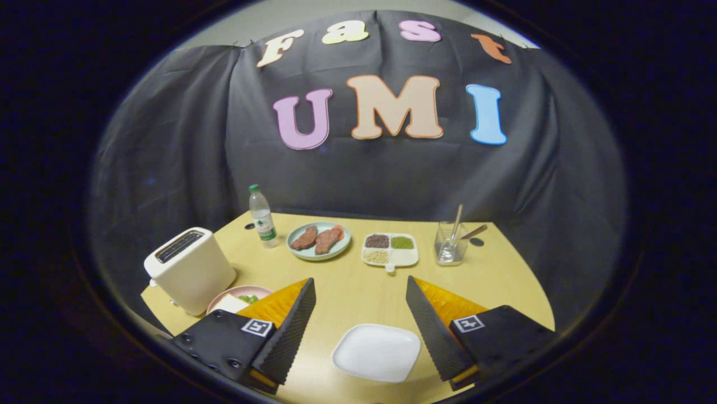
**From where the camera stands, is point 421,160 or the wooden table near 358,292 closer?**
the wooden table near 358,292

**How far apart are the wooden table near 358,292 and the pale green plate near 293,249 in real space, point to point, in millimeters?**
269 millimeters

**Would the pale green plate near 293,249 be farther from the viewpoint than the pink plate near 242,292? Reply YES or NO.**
YES

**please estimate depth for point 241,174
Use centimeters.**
83.2 centimeters

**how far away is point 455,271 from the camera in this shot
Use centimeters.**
42.3 centimeters

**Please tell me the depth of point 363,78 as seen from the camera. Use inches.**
20.6 inches

